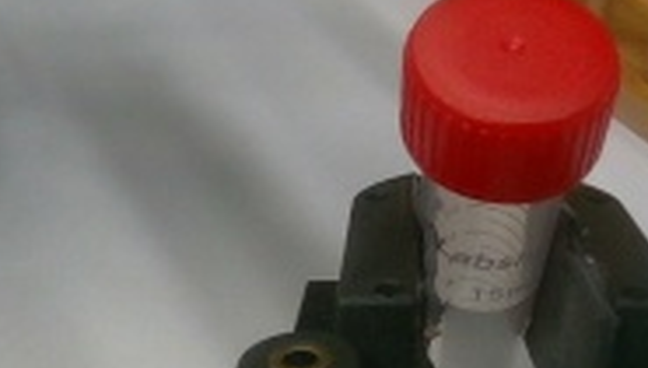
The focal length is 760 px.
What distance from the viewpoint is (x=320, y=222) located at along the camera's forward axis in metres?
0.245

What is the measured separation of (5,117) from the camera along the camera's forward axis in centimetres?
29.1

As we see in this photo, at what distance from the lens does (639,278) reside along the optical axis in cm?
7.4

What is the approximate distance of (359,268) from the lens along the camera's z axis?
0.080 m

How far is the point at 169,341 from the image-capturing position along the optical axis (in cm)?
22.2

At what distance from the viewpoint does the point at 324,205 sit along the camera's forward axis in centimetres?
25.0

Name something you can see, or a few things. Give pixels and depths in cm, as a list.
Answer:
- red-capped tube (506, 159): 6.1 cm

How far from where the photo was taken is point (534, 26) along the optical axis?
6.2 cm

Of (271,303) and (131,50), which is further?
(131,50)

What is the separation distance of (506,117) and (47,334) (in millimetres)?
200

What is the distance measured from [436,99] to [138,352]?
0.591 ft

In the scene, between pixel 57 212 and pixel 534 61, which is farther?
pixel 57 212

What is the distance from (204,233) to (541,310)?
16.7 cm

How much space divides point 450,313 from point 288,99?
19.7cm

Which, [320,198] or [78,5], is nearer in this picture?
[320,198]

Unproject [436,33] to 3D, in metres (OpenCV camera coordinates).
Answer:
(0.010, -0.013, 0.064)

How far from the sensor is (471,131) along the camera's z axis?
6.0cm

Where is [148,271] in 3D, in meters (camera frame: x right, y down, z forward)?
(-0.053, 0.027, 0.239)
